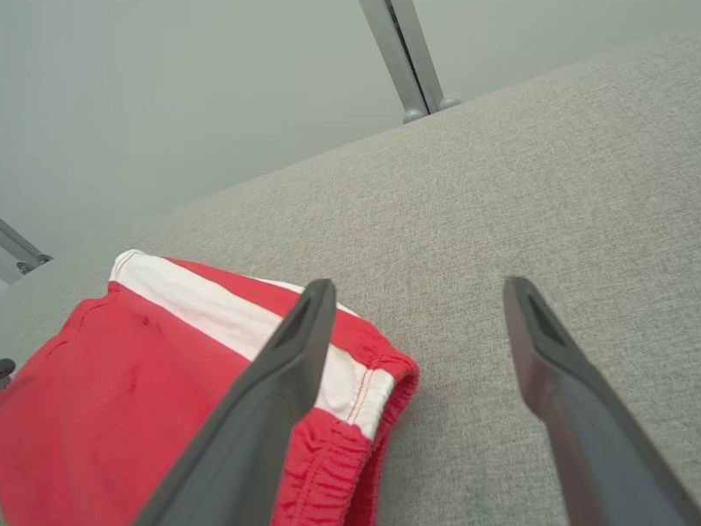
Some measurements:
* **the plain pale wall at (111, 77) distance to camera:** 79.3 centimetres
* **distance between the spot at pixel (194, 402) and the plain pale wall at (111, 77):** 77.8 centimetres
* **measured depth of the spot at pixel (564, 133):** 27.6 centimetres
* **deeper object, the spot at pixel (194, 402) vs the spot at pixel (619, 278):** The spot at pixel (194, 402)
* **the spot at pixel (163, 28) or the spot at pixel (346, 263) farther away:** The spot at pixel (163, 28)
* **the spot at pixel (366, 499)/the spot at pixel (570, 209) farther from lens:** The spot at pixel (570, 209)
